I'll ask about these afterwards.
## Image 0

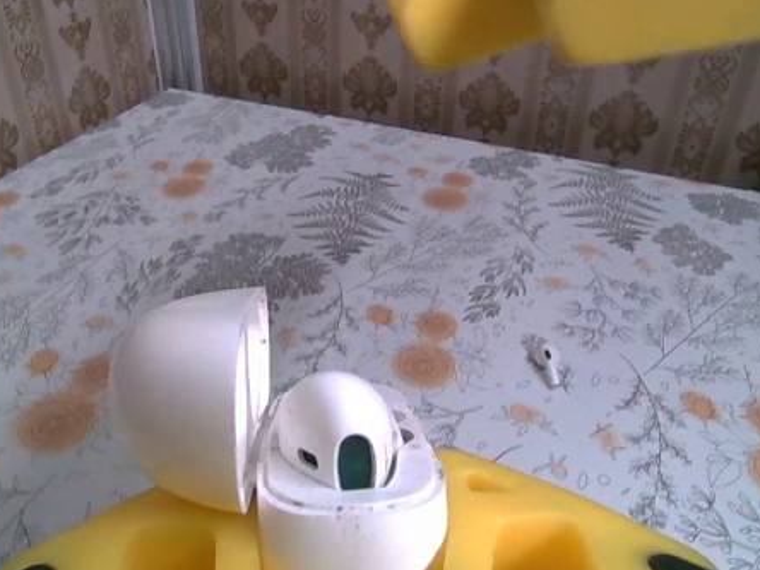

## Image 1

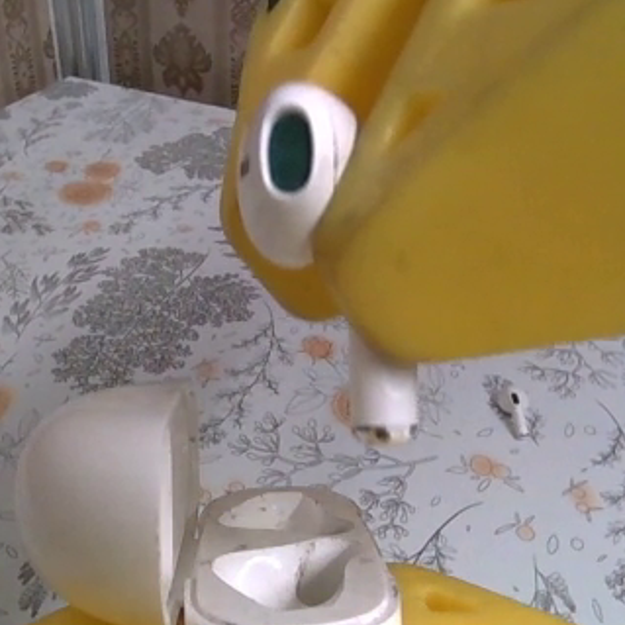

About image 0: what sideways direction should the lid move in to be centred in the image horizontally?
Right
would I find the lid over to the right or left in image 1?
Left
